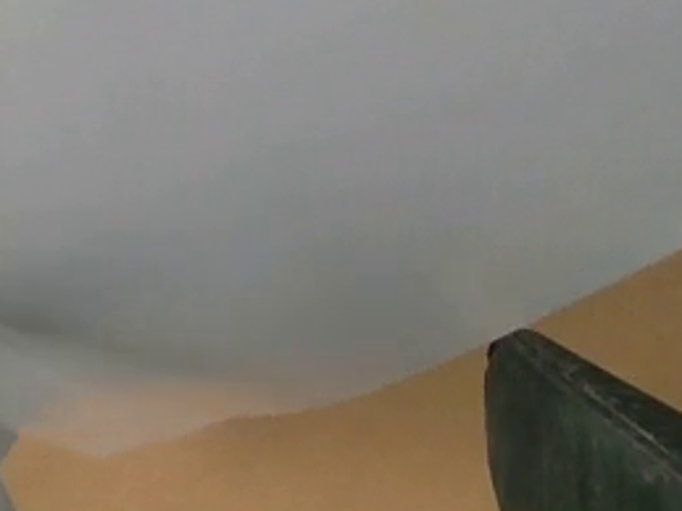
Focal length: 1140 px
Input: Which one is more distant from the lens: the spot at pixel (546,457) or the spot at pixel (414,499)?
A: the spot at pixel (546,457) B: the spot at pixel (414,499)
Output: B
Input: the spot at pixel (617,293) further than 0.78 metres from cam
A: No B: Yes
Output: A
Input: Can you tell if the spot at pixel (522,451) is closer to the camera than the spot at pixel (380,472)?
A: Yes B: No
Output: A
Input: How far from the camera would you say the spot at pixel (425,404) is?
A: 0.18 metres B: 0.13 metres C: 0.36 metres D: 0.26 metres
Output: C
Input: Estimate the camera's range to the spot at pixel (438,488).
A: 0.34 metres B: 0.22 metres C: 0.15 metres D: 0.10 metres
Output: A
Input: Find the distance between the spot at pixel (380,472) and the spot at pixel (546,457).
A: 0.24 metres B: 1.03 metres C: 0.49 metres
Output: A
